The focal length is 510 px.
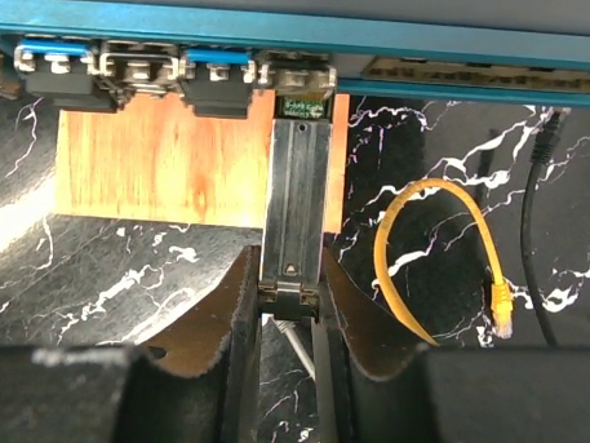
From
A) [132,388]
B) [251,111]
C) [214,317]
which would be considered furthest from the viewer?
[251,111]

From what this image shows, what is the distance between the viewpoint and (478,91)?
0.407 feet

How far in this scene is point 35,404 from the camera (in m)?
0.03

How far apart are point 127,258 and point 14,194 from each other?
0.340 feet

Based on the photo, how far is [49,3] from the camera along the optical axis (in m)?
0.08

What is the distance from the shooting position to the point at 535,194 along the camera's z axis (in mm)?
400

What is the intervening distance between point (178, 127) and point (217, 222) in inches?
3.11

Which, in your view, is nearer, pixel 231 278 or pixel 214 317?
pixel 214 317

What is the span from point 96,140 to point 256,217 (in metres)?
0.14

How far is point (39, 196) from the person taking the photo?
39.8 centimetres

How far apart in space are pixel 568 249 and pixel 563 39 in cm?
36.0

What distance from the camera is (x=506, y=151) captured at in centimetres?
40.0

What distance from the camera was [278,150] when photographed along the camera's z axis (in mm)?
116

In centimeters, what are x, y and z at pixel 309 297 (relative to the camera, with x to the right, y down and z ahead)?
(0.3, 1.7, 11.6)

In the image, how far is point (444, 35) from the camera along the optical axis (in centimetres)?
8.7

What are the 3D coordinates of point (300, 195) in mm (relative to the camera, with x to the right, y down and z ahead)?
(1, -6, 117)

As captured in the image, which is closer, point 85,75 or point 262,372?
point 85,75

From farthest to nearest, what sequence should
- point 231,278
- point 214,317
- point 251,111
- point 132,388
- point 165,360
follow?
point 251,111 > point 231,278 > point 214,317 > point 165,360 > point 132,388

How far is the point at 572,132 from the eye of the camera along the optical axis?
1.312ft

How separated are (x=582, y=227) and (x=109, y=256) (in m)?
0.38

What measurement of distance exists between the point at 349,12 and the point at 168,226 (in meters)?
0.34

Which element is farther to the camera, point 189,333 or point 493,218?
point 493,218

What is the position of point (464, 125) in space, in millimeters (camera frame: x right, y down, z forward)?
(135, -76, 399)
